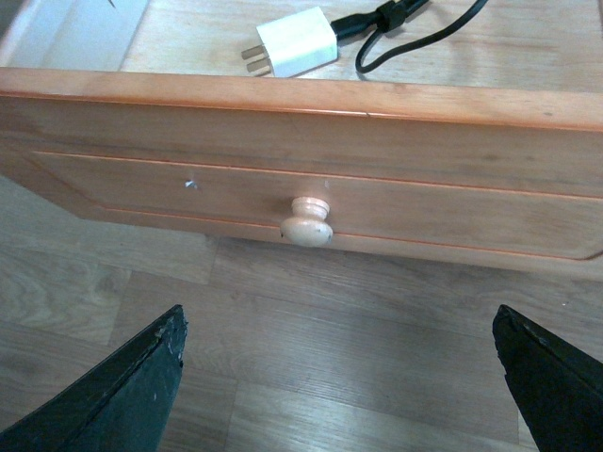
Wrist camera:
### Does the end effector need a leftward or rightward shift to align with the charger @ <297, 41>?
Left.

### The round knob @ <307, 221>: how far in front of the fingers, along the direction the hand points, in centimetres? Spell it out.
Seven centimetres.

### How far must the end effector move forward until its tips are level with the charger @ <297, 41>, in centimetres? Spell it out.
Twenty centimetres.

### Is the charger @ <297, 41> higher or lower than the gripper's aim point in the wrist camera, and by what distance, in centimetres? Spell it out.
Five centimetres up.

